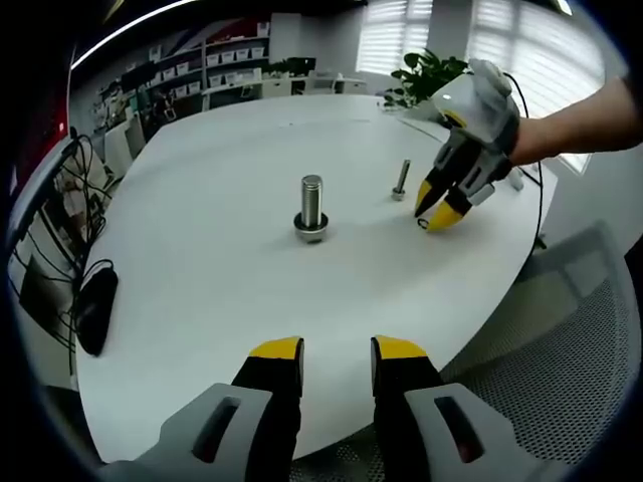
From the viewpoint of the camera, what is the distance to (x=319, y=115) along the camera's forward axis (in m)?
0.59

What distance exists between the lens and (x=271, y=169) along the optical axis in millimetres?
326

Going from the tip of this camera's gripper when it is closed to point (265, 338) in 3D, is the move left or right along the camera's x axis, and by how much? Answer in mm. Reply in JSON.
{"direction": "left", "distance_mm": 52}

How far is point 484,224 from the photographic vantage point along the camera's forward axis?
279mm

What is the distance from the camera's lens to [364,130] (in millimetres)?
513

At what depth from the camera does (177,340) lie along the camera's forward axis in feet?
0.44

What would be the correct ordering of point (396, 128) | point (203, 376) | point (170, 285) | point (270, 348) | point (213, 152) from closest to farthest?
1. point (270, 348)
2. point (203, 376)
3. point (170, 285)
4. point (213, 152)
5. point (396, 128)

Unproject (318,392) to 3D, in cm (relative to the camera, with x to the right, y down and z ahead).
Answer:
(-1.1, 10.7, 12.7)

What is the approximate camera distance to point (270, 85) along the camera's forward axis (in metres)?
2.13

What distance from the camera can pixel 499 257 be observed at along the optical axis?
9.11 inches

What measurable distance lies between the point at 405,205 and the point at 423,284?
130 millimetres

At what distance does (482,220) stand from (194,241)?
416 millimetres

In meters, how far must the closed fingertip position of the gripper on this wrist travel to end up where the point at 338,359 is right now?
0.04

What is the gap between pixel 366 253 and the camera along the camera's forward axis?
0.22 m

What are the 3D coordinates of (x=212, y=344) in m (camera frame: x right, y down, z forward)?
(-0.100, 0.083, 0.140)

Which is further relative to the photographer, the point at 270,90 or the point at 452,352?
the point at 270,90

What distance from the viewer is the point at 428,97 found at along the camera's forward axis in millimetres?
687

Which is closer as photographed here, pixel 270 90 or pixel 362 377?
pixel 362 377

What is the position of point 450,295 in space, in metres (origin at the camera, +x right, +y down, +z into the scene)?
(0.119, 0.052, 0.189)

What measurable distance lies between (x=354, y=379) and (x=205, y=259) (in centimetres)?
18.4

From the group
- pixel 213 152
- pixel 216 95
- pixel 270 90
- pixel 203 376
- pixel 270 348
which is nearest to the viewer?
pixel 270 348

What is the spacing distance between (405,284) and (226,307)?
168mm

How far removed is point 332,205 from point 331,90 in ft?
9.82

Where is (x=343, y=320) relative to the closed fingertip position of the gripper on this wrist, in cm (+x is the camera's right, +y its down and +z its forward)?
(1.0, 1.3, 4.4)

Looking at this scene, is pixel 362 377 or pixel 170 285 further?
pixel 170 285

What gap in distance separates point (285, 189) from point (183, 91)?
17.596 ft

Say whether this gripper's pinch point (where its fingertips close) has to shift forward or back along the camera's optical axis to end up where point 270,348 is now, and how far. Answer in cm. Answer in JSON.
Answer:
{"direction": "back", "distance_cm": 3.6}
